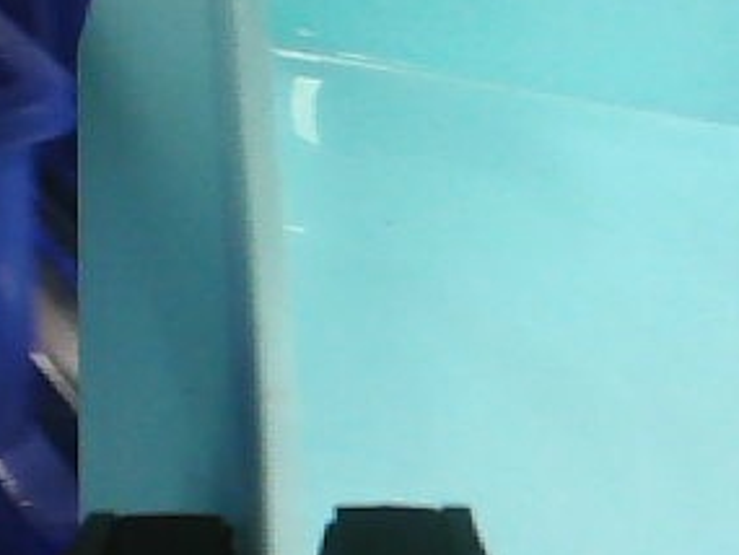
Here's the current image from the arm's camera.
Operator: closest to cam between the spot at pixel column 234, row 525 and the blue bin located at column 698, row 309? Answer in a sentence.
Robot: Looking at the spot at pixel column 234, row 525 and the blue bin located at column 698, row 309, what sits nearer the lens is the spot at pixel column 234, row 525.
Operator: What distance is the spot at pixel column 436, row 1 from the camera at? I need it in metres. Answer in a sentence.
Robot: The distance from the camera to the spot at pixel column 436, row 1 is 0.254 m.
Operator: Does the spot at pixel column 413, row 439 fall at a range of less than 0.1 m from the camera? Answer yes or no.
Robot: No
Operator: How far would I have to move to get from the blue bin located at column 698, row 309 to the spot at pixel column 584, row 273 in a straight line? I need it in metres. Answer in a sentence.
Robot: Going straight from the blue bin located at column 698, row 309 to the spot at pixel column 584, row 273 covers 0.027 m.
Operator: what depth is the spot at pixel column 584, row 273 at
I need it in metres. Answer in a sentence.
Robot: Along the camera's viewing axis, the spot at pixel column 584, row 273 is 0.249 m out.
